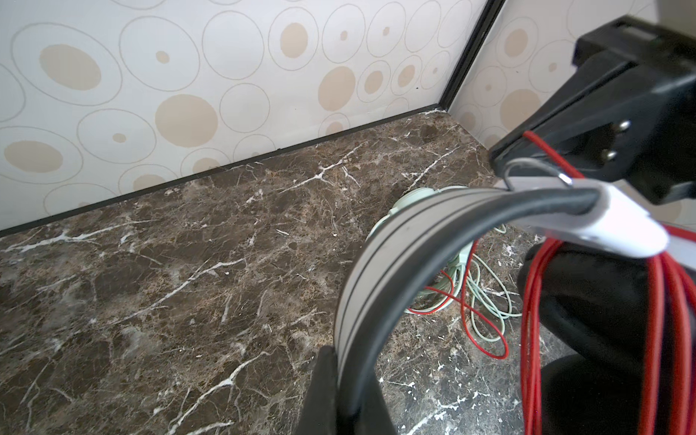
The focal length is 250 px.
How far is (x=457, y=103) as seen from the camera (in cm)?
84.0

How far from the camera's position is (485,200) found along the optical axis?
7.3 centimetres

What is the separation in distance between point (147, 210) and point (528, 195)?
58.4 centimetres

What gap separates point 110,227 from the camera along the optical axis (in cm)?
43.9

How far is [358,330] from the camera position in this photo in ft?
0.217

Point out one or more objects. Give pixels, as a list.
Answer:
- white-and-black headphones [592,302]

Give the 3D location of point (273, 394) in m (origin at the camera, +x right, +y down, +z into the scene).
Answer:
(-0.107, 0.236, 0.355)

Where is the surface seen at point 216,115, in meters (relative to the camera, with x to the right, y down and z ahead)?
(-0.263, -0.189, 0.493)

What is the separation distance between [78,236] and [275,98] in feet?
1.398

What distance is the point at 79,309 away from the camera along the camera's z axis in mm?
368

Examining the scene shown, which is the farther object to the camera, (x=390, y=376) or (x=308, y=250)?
(x=308, y=250)

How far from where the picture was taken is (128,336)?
361 mm

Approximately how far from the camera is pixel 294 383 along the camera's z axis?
14.40 inches

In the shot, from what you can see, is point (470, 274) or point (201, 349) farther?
point (470, 274)

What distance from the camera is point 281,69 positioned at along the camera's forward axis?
0.500m

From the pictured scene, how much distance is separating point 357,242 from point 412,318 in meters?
0.164

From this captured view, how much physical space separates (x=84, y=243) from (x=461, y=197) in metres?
0.592

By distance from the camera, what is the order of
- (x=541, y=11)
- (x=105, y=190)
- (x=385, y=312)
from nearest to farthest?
(x=385, y=312), (x=105, y=190), (x=541, y=11)
